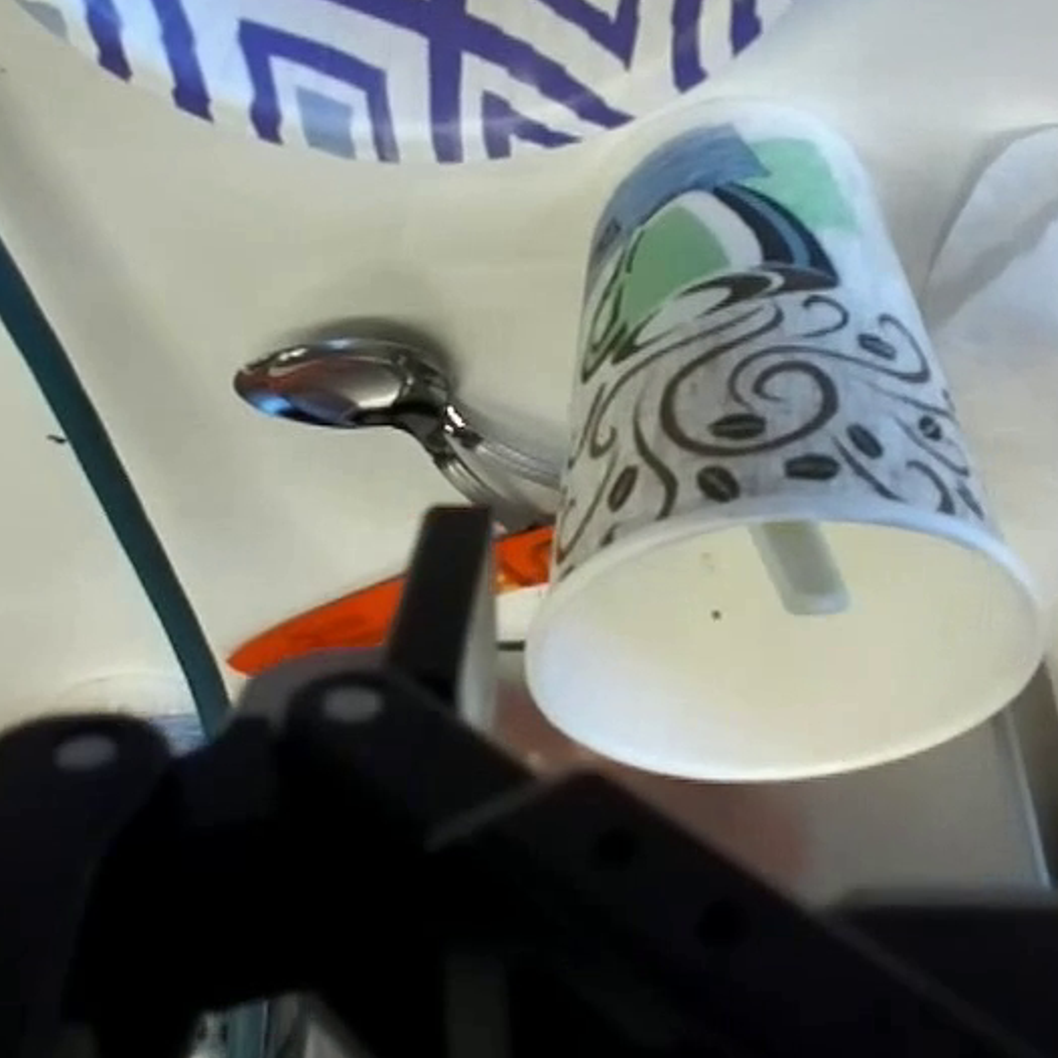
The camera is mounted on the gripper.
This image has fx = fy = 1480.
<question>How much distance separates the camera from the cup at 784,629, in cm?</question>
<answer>27.0 cm.</answer>
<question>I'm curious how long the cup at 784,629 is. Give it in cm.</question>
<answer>12.3 cm.</answer>
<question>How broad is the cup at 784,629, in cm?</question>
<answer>7.1 cm.</answer>
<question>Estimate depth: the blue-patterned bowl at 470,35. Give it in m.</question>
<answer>0.264 m.</answer>
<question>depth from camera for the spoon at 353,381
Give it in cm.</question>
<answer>34.3 cm.</answer>
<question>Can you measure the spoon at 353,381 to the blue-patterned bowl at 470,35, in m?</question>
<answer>0.105 m.</answer>
